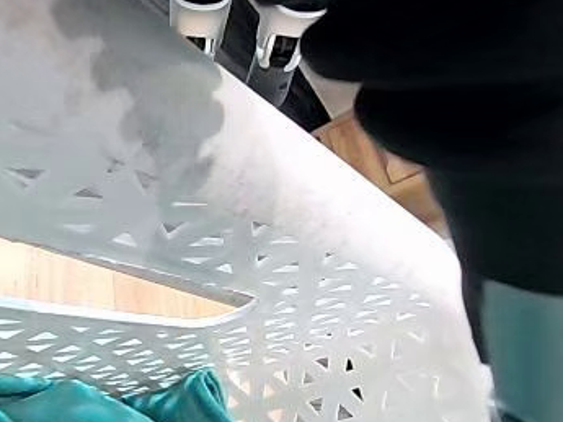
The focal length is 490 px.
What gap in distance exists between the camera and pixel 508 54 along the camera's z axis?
46mm

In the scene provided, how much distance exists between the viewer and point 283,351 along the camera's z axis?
24.2 centimetres

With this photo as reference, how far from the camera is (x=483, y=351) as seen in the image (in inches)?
3.58

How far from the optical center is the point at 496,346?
0.082 m

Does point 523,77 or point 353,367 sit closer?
point 523,77

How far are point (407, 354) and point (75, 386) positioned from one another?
144 millimetres

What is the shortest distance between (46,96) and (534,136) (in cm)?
6.4

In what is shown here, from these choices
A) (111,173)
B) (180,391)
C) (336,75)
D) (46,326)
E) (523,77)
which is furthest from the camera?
(180,391)

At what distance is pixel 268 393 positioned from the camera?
25.1 cm

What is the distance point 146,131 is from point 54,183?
0.020 meters

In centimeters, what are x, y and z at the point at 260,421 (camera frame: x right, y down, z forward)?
(-1.2, 10.3, 25.4)

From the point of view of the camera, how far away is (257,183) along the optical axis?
0.118 m

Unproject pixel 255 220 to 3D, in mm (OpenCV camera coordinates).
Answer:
(-7, 2, 128)

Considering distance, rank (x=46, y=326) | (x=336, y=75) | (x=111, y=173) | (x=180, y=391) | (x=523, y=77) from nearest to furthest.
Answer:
(x=523, y=77) → (x=336, y=75) → (x=111, y=173) → (x=46, y=326) → (x=180, y=391)

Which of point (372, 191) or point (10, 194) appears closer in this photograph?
point (10, 194)

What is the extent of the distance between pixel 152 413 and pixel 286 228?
0.118m

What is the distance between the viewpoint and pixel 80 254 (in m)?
0.114

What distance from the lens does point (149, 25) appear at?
0.258ft

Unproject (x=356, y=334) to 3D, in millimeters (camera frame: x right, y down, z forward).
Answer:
(33, 56, 239)

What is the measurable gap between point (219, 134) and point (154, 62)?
25 mm

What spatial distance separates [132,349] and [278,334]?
71 millimetres

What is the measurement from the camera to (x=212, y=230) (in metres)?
0.125

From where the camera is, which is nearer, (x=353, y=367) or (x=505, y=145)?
(x=505, y=145)
